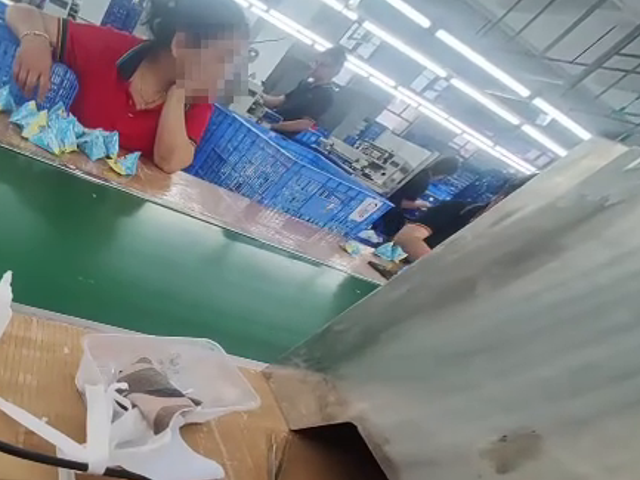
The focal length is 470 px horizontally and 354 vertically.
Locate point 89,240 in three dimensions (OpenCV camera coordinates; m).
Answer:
(-0.699, -0.039, 1.459)

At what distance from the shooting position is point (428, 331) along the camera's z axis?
19.22 inches

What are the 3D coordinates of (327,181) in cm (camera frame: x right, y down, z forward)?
(0.6, -23.6, 178.1)

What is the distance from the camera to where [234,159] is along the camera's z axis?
184.6cm

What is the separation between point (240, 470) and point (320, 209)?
4.720 feet

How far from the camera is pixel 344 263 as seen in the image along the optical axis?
5.602ft

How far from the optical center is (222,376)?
0.487 meters

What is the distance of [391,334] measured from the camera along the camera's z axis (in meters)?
0.509

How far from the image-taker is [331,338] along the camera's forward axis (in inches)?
22.02

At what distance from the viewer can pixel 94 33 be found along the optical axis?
121.6 cm

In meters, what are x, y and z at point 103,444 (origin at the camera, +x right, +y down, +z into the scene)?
(-0.133, 0.178, 0.269)

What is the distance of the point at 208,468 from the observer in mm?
343

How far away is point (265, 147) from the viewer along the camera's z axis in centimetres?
178.5
